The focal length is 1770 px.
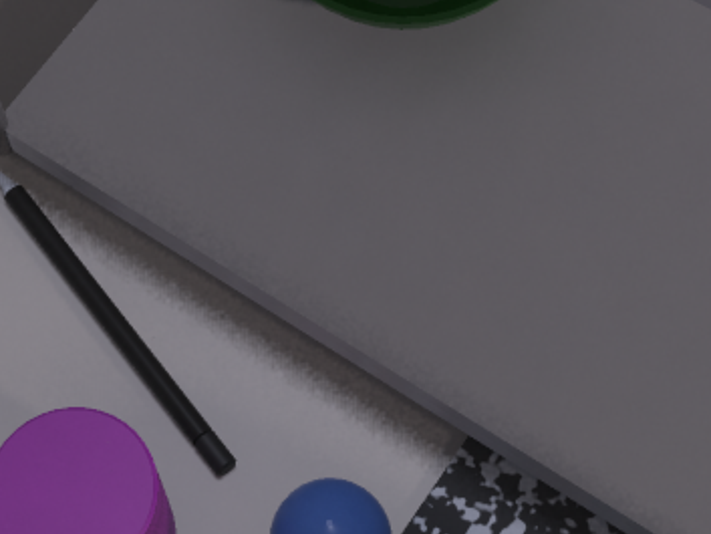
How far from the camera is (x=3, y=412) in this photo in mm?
623

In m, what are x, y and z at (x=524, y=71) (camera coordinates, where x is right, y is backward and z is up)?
(0.062, -0.654, 0.072)

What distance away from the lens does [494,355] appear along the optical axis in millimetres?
610

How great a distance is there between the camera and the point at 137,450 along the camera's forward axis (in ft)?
1.825

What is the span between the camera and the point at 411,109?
25.52 inches

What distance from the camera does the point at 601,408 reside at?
60.2 centimetres

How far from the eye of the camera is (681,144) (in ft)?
2.104

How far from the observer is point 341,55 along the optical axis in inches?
25.90

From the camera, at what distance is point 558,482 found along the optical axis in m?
0.600

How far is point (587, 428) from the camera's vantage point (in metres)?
0.599
